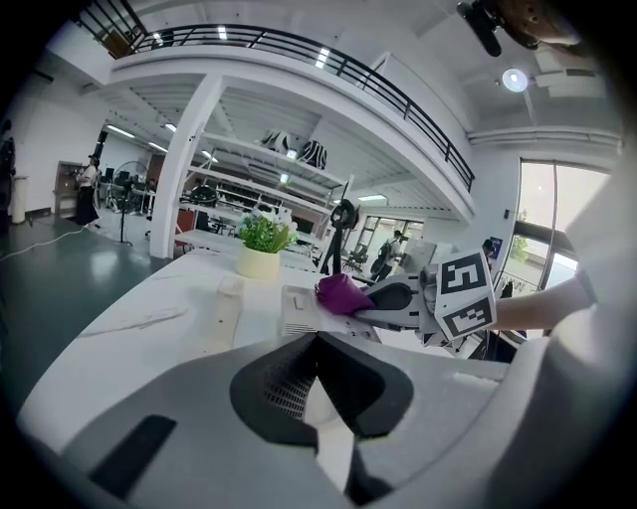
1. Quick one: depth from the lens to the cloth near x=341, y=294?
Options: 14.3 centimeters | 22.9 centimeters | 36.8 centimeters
22.9 centimeters
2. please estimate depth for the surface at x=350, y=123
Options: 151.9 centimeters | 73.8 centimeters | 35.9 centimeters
151.9 centimeters
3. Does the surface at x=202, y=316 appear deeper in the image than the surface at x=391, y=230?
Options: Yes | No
No
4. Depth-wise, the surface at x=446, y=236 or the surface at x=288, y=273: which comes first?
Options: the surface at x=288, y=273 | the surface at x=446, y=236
the surface at x=288, y=273
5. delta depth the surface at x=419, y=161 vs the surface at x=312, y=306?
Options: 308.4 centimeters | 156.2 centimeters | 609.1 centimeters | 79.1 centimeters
156.2 centimeters
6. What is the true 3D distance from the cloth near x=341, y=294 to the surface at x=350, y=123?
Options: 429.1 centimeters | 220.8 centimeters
220.8 centimeters
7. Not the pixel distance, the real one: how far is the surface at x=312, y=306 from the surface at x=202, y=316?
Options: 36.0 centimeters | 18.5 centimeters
18.5 centimeters
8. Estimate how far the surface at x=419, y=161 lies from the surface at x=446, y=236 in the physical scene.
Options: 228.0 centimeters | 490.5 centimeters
228.0 centimeters
